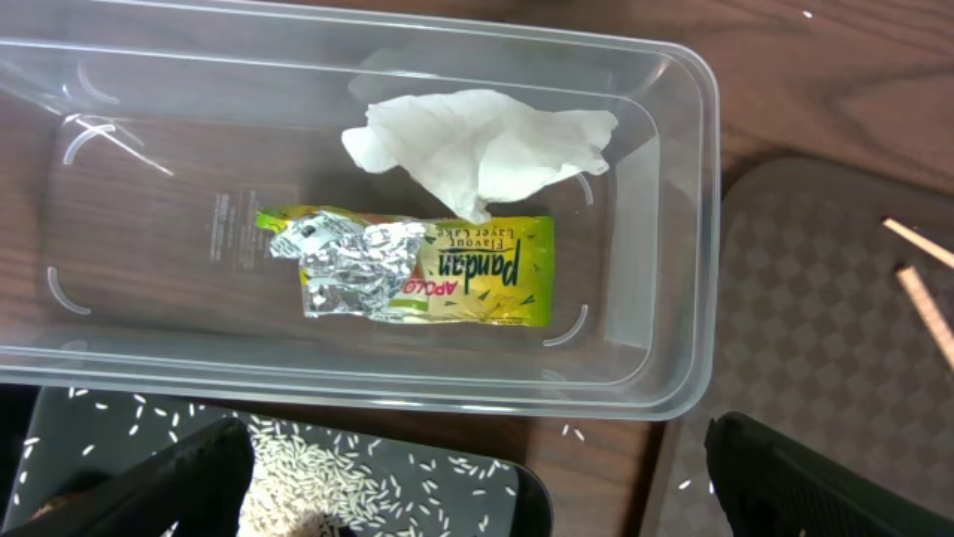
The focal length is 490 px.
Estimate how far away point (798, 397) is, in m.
0.26
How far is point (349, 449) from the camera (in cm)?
24.8
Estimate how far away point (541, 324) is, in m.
0.24
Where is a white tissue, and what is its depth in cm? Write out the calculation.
Location: (485, 148)
Edges: (346, 131), (576, 174)
Span in the image = √((576 - 346)² + (174 - 131)²) = 234 px
True span ≈ 10.6 cm
Depth = focal length × true span / span in the image = 490 × 10.6 / 234 = 22.2 cm
